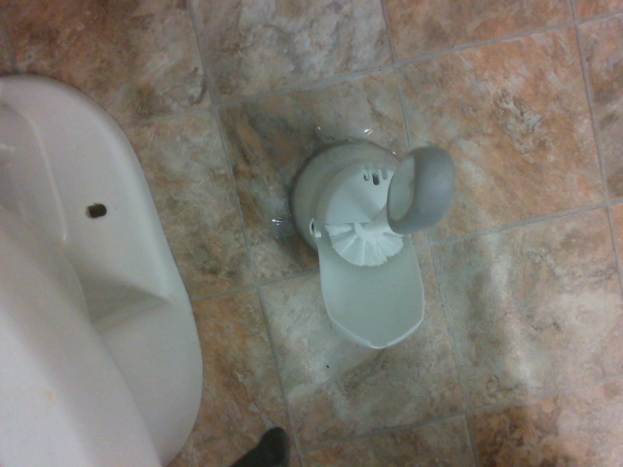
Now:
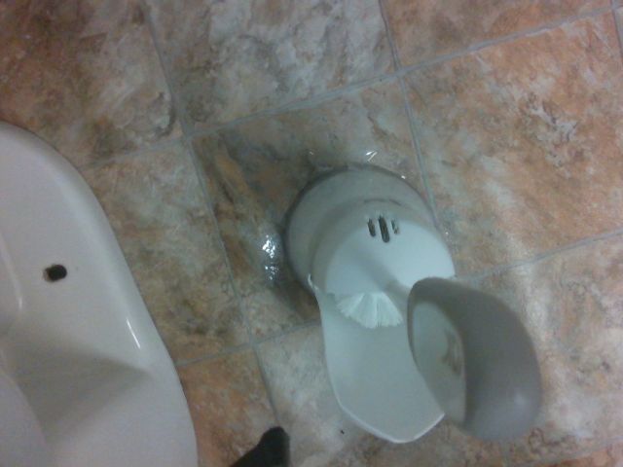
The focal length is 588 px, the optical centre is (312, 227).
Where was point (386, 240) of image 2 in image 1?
[377, 183]
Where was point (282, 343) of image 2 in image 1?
[282, 287]
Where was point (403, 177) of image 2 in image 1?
[394, 153]
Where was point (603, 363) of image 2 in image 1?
[553, 323]
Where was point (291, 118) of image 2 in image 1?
[303, 96]
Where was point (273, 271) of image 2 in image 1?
[279, 225]
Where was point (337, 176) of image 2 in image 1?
[338, 147]
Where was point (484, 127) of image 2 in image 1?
[463, 115]
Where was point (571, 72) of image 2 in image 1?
[538, 74]
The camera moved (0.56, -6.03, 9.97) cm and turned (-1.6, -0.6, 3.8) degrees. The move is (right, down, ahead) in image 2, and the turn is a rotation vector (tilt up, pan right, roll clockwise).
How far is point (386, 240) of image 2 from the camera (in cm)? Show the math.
Same point in image 1: (377, 183)
Lens distortion: small
With the camera's turn undone = (377, 183) rotated by (1.6, 0.6, -3.8) degrees = (380, 162)
Shift in y = 162 - 240 = -78 px
Pixels from centre = 162 - 227 = -65 px
Depth = (focal length * move down - pixels from centre * move ahead) / shift = (588 * (-6.03) - (-65) * 9.97) / (-78) = (-3545.64 - (-648.05)) / (-78) = -2897.59 / (-78) = 37.1 cm
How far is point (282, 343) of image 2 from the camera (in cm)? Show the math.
Same point in image 1: (282, 287)
Lens distortion: small
With the camera's turn undone = (282, 287) rotated by (1.6, 0.6, -3.8) degrees = (292, 272)
Shift in y = 272 - 343 = -71 px
Pixels from centre = 272 - 227 = 45 px
Depth = (focal length * move down - pixels from centre * move ahead) / shift = (588 * (-6.03) - 45 * 9.97) / (-71) = (-3545.64 - 448.65) / (-71) = -3994.29 / (-71) = 56.3 cm
